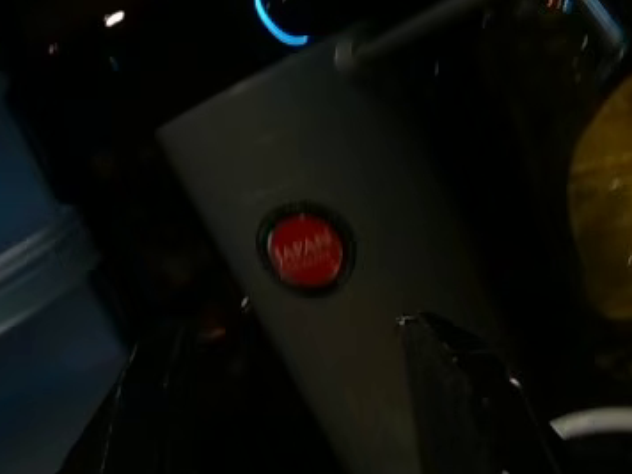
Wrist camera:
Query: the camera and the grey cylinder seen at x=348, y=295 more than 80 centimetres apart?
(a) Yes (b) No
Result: (b)
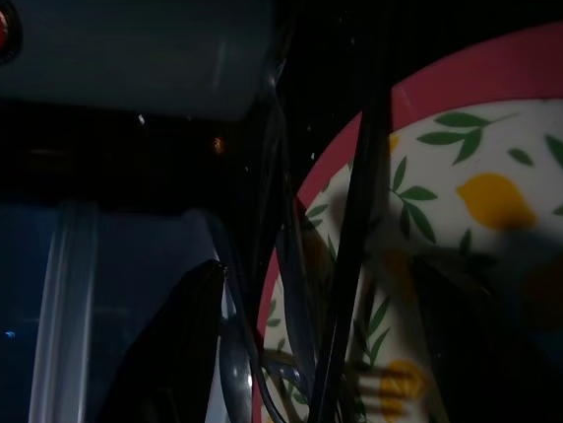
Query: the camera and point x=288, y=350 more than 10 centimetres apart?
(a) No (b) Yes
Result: (b)
